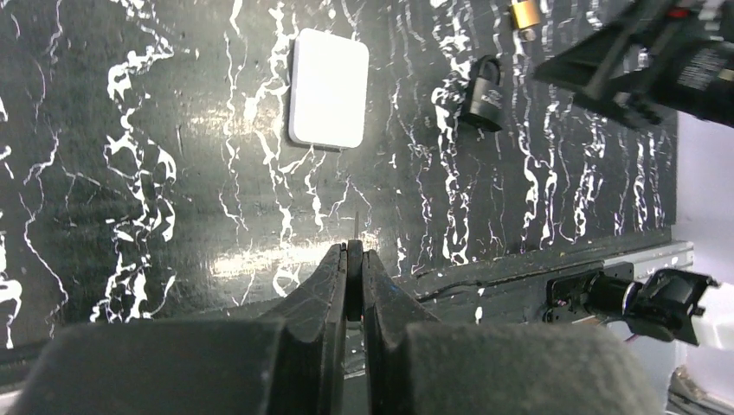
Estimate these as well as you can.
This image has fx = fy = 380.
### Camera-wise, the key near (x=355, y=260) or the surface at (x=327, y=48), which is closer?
key near (x=355, y=260)

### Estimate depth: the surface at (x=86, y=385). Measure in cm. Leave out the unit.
3.0

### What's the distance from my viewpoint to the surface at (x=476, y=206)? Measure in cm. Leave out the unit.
47.4

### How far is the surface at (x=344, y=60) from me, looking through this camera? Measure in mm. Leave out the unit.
362

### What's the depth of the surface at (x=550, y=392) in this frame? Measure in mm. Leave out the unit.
30

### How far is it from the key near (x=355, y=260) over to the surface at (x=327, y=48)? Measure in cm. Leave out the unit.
28.5

